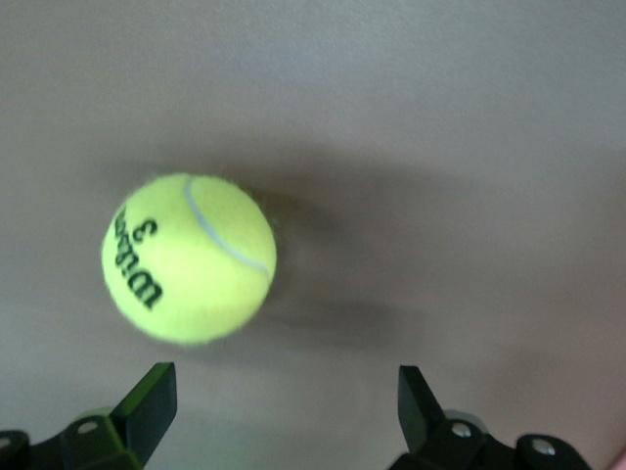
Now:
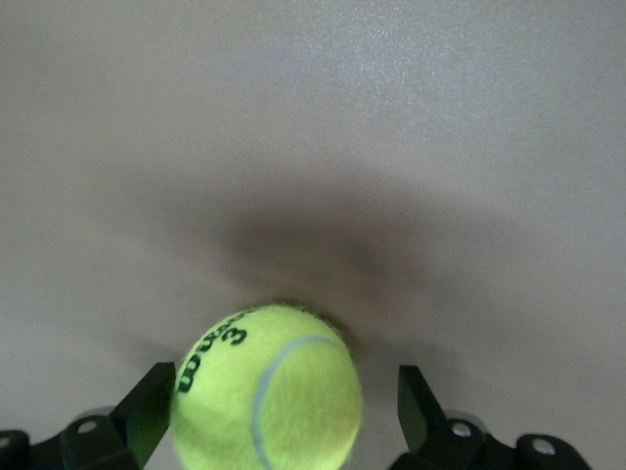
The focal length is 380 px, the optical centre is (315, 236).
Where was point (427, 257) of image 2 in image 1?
[242, 73]
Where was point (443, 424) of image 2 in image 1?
on the gripper
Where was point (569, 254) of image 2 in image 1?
[366, 48]
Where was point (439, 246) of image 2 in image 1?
[250, 60]
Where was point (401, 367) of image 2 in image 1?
on the gripper
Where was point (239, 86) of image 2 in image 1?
out of view
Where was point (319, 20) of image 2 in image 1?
out of view
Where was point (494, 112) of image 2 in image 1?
out of view
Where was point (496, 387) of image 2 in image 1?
[333, 193]
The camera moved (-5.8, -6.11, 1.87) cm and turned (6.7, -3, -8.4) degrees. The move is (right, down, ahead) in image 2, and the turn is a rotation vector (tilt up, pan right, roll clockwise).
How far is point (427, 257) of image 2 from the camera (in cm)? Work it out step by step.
In image 1: (242, 73)
Lens distortion: small
Corrected for the turn = (242, 73) rotated by (-6.7, 3, 8.4) degrees = (285, 117)
Parallax in x = 285 - 427 = -142 px
Pixels from centre = 285 - 315 = -30 px
Depth = (focal length × move right - pixels from centre × move ahead) / parallax = (380 × (-5.8) - (-30) × 1.87) / (-142) = (-2204 - (-56.1)) / (-142) = -2147.9 / (-142) = 15.1 cm
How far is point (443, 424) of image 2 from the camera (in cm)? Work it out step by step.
In image 1: it moves with the camera, so can't triangulate
Depth by eye ≈ 10.8 cm
